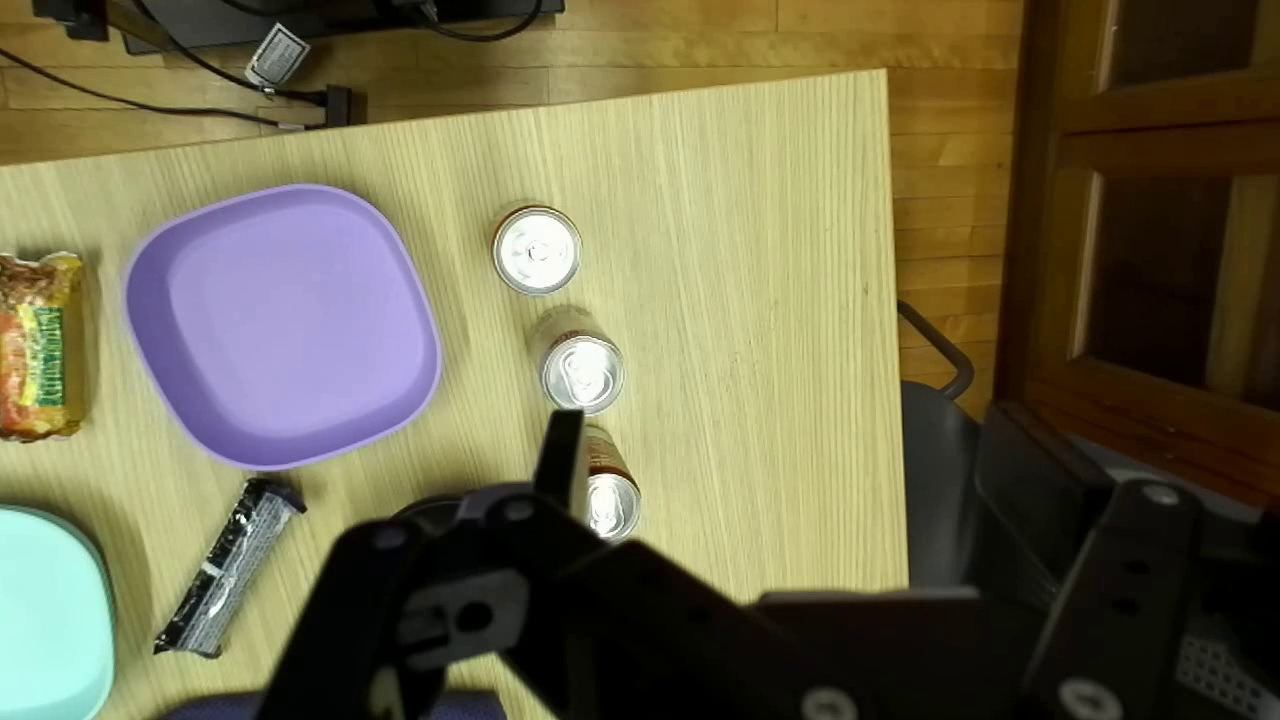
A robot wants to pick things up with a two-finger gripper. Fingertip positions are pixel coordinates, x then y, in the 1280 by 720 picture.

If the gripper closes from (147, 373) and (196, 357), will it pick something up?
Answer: Yes

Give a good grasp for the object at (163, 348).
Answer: [[230, 188], [249, 227]]

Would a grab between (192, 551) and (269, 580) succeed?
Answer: Yes

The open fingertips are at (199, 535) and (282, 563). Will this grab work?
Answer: Yes

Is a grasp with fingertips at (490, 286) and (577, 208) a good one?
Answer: Yes

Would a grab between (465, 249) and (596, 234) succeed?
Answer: Yes

